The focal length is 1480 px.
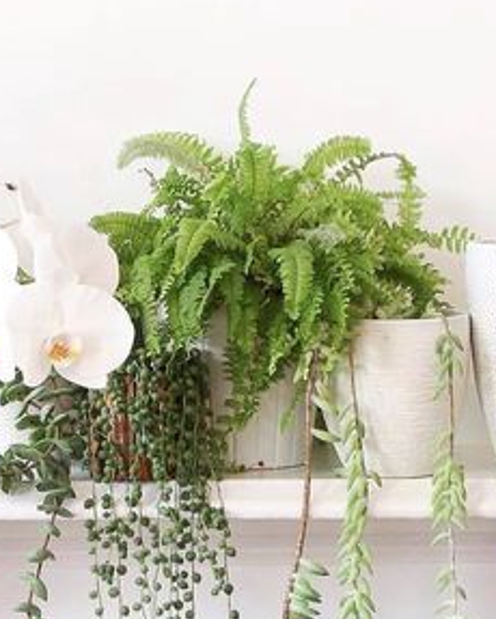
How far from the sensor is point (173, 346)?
4.21ft

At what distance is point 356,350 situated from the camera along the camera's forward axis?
1.31 m

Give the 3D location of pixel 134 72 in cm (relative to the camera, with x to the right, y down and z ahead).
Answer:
(-12, -25, 155)

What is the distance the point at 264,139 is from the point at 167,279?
1.03ft

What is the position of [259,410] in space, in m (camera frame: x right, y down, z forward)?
(0.01, 0.09, 1.35)

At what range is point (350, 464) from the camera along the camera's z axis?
131 centimetres

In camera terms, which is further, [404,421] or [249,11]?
[249,11]

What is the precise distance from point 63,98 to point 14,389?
0.39m

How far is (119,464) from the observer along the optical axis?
1315 millimetres

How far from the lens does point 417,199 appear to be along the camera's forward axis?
1414 mm

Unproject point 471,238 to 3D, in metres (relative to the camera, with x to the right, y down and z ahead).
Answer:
(0.21, -0.07, 1.41)

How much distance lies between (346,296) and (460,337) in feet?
0.43

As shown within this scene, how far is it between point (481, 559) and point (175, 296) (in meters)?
0.46

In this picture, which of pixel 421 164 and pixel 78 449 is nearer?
pixel 78 449

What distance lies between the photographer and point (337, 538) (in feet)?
4.90

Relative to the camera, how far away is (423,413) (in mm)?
1321

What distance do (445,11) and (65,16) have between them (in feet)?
1.29

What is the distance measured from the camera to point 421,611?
1.52 metres

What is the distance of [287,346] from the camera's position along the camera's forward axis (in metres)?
1.29

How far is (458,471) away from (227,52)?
0.52 metres
